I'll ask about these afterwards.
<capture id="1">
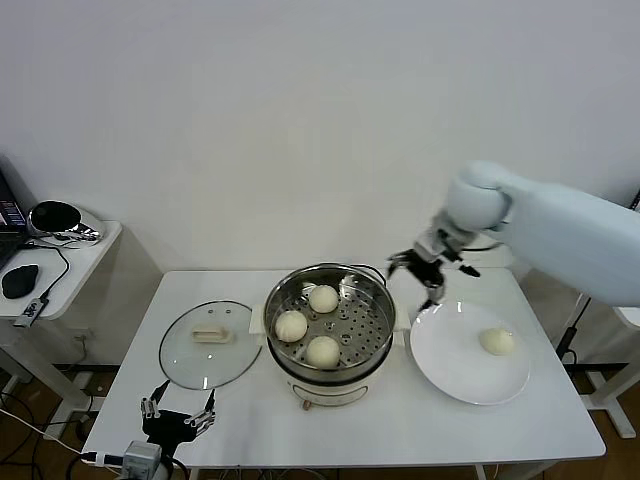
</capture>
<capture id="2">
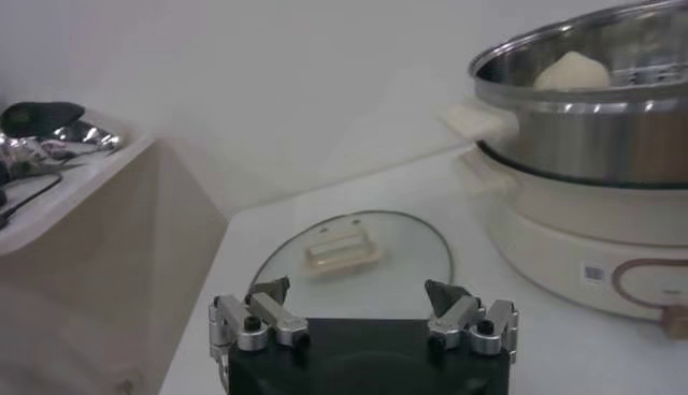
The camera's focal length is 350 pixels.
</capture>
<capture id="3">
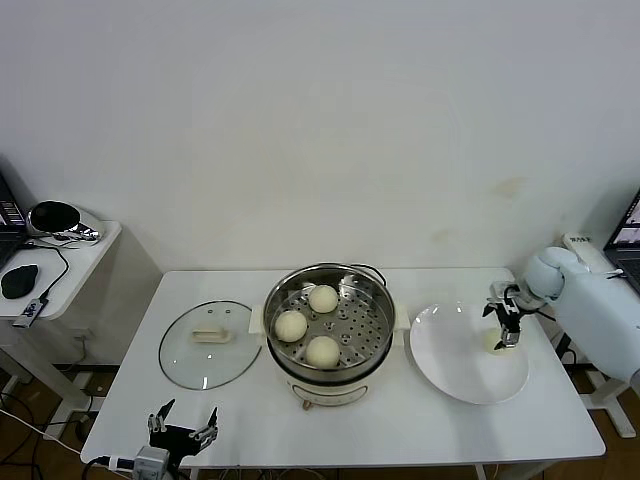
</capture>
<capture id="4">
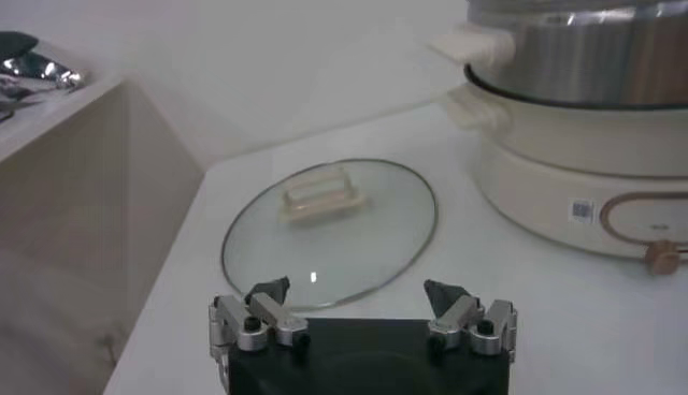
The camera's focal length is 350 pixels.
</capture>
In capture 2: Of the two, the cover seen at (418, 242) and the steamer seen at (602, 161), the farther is the cover.
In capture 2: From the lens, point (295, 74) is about 62.0 cm away.
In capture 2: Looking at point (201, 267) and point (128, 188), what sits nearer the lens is point (128, 188).
